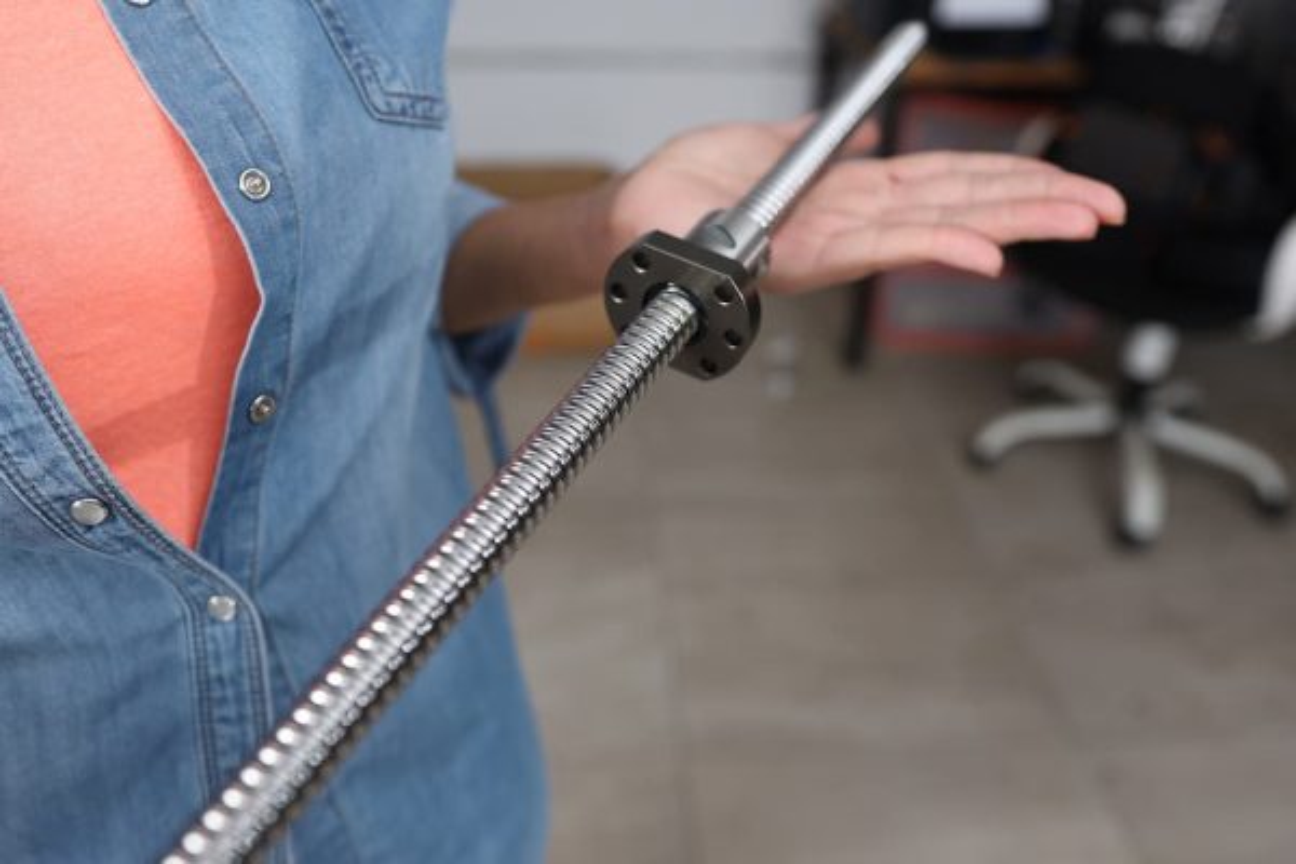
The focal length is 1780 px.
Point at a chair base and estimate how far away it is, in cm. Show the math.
Pixel: (1132, 433)
Opposite edges: (1020, 385), (1288, 480)
Apparent span = sqrt((1288 - 1020)**2 + (480 - 385)**2) = 284 px
Real span ~ 55.5 cm
Distance from the camera = focal length * real span / apparent span = 1780 * 55.5 / 284 = 347.9 cm
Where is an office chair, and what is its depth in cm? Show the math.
Pixel: (1165, 266)
Opposite edges: (1130, 543), (1195, 55)
Apparent span = sqrt((1195 - 1130)**2 + (543 - 55)**2) = 492 px
Real span ~ 87.2 cm
Distance from the camera = focal length * real span / apparent span = 1780 * 87.2 / 492 = 315.5 cm
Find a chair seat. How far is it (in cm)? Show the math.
Pixel: (1158, 277)
Opposite edges: (1014, 260), (1260, 288)
Apparent span = sqrt((1260 - 1014)**2 + (288 - 260)**2) = 248 px
Real span ~ 42.6 cm
Distance from the camera = focal length * real span / apparent span = 1780 * 42.6 / 248 = 305.8 cm
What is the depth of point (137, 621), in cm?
151.4
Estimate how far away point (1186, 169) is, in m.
3.14
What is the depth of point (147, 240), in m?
1.44
